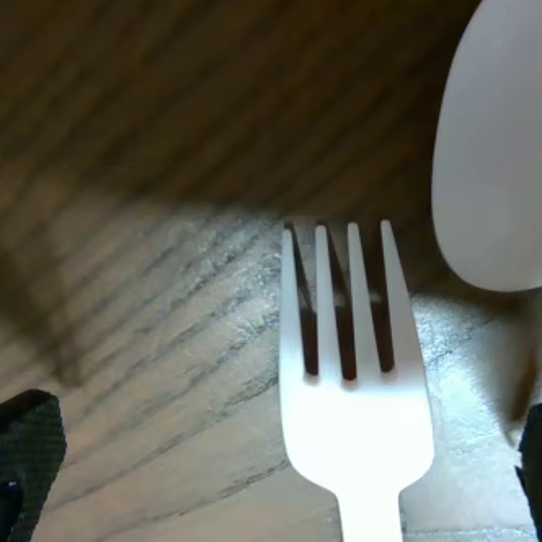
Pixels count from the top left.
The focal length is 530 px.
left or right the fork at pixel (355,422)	right
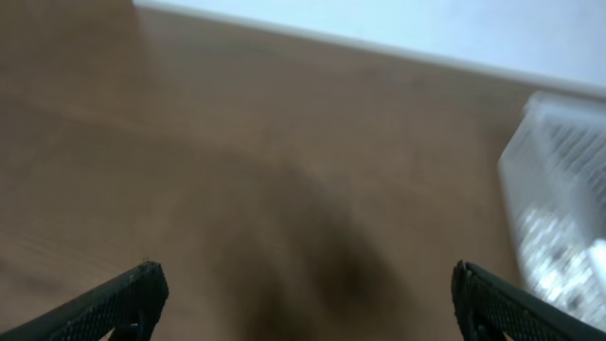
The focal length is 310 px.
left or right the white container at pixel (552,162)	right
